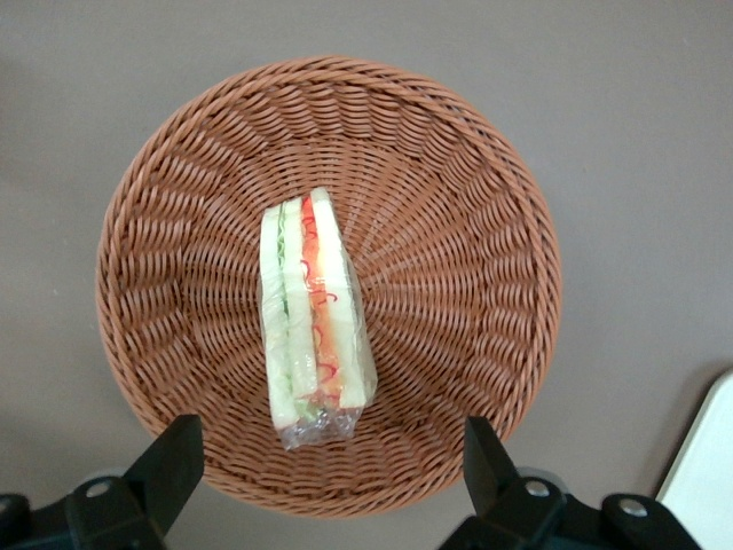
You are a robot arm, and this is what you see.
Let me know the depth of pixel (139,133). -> I'd estimate 31.8 cm.
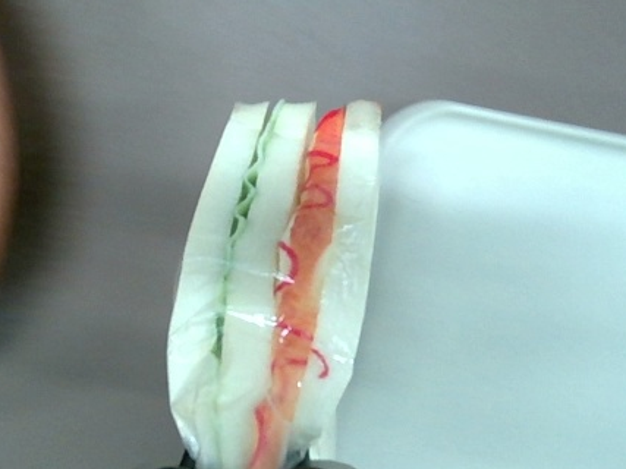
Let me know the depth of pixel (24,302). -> I'd estimate 29.9 cm.
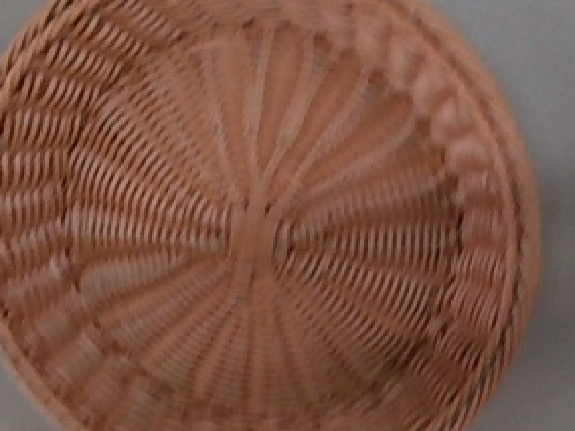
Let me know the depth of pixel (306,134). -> I'd estimate 42.2 cm.
